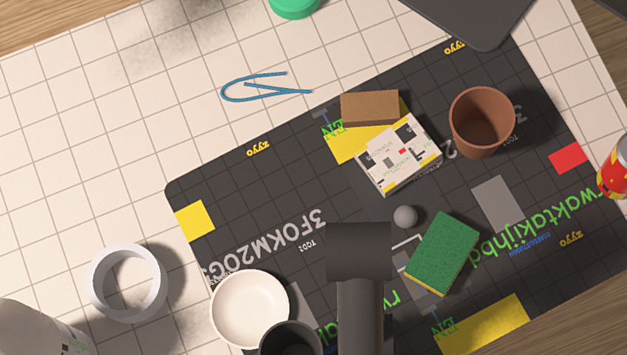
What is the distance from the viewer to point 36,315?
1158mm

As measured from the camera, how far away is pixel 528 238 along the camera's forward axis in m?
1.368

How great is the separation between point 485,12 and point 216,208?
0.442 m

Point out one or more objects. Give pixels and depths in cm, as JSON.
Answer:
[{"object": "ball", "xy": [405, 217], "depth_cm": 135.6}, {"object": "cup", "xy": [480, 121], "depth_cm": 140.9}]

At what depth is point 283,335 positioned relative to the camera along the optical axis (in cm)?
129.4

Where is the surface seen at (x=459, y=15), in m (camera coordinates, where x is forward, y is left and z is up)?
(1.444, -0.195, 0.215)

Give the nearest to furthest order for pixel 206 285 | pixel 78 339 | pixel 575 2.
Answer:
pixel 78 339 → pixel 206 285 → pixel 575 2

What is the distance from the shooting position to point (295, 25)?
1.470 meters

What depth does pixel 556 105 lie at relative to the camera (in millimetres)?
1413

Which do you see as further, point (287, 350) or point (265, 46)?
point (265, 46)

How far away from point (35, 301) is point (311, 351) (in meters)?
0.363

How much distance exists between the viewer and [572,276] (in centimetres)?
135.1

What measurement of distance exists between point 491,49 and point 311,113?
25.2 cm

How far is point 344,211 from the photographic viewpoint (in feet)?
4.573

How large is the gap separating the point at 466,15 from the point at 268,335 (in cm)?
51.2

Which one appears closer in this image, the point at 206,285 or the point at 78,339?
the point at 78,339

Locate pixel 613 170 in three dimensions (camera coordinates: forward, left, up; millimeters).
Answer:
(1289, -357, 8)

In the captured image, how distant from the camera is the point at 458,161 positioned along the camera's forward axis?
1.401 m
